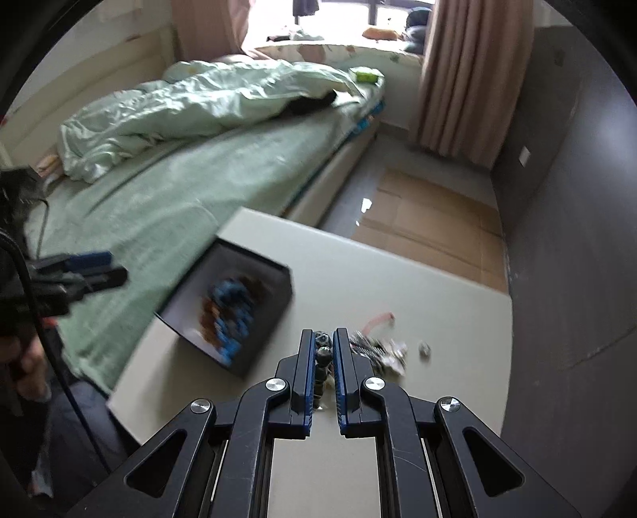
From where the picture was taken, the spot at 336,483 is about seventeen centimetres away.
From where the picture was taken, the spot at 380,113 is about one hundred twenty-five centimetres away.
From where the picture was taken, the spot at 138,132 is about fifty-six centimetres away.
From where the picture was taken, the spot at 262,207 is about forty-five centimetres away.
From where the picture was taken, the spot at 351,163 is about ninety-nine centimetres away.
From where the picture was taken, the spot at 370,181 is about one hundred fifteen centimetres away.
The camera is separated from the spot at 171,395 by twenty-one centimetres.
